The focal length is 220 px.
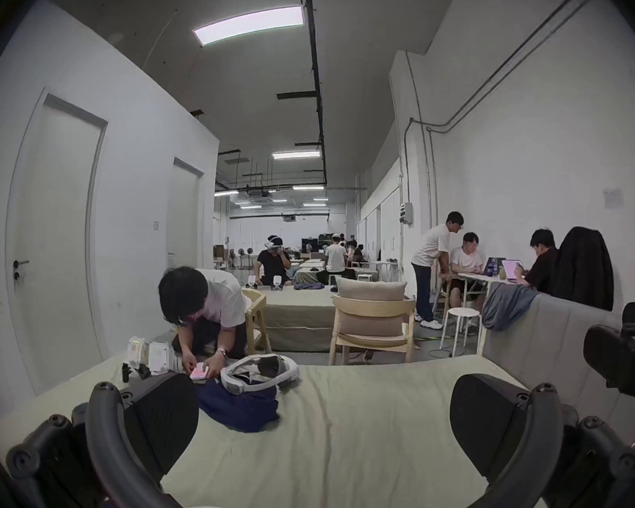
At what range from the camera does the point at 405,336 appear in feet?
4.314

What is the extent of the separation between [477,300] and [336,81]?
5.661 meters

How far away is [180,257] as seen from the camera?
2.767m

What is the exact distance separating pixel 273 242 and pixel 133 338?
8.911 ft

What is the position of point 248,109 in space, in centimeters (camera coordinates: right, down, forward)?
(-207.4, -434.2, 569.3)

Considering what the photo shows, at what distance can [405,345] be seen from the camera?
1285 mm

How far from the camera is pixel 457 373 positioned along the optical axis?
0.757 m

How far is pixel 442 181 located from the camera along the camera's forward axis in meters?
3.354

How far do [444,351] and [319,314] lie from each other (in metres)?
1.299

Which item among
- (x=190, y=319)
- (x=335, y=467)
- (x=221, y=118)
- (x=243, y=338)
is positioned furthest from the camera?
(x=221, y=118)

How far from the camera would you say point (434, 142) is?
3358 millimetres

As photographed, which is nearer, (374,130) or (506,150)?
(506,150)

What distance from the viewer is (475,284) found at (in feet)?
7.412

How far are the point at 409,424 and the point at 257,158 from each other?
9673 mm

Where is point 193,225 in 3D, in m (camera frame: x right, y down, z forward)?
(-1.909, -0.463, 3.131)

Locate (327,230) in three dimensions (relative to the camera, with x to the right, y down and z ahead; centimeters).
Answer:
(35.4, -82.8, 778.7)

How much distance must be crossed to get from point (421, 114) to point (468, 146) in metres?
1.183

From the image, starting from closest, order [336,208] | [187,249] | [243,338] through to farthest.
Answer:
1. [243,338]
2. [187,249]
3. [336,208]

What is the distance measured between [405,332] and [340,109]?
260.83 inches

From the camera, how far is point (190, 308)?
0.780m

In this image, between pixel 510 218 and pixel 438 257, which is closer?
pixel 510 218

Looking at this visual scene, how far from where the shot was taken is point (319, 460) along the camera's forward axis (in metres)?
0.403
